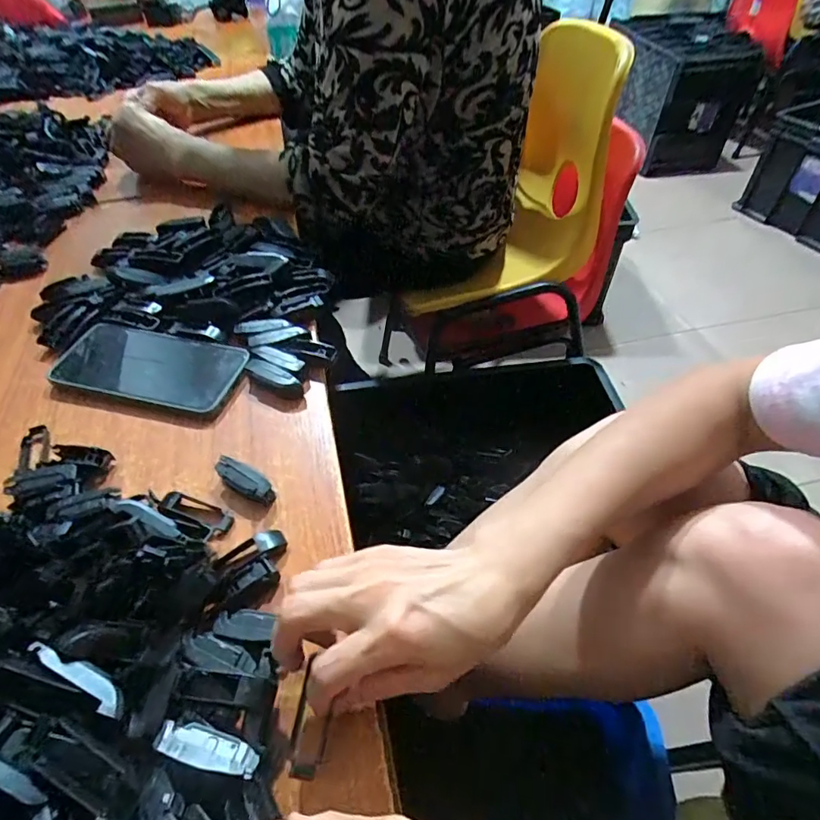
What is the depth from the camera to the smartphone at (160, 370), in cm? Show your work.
Opposite edges: (68, 348), (235, 385)
Real span across the line of sight ≈ 15.3 cm
Span in the image = √((235 - 68)² + (385 - 348)²) = 171 px
Focal length ≈ 490 px
Depth = focal length × real span / span in the image = 490 × 15.3 / 171 = 43.8 cm
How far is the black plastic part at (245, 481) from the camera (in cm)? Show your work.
Opposite edges: (216, 464), (276, 498)
Real span across the line of sight ≈ 5.0 cm
Span in the image = √((276 - 216)² + (498 - 464)²) = 69 px
Depth = focal length × real span / span in the image = 490 × 5.0 / 69 = 35.5 cm
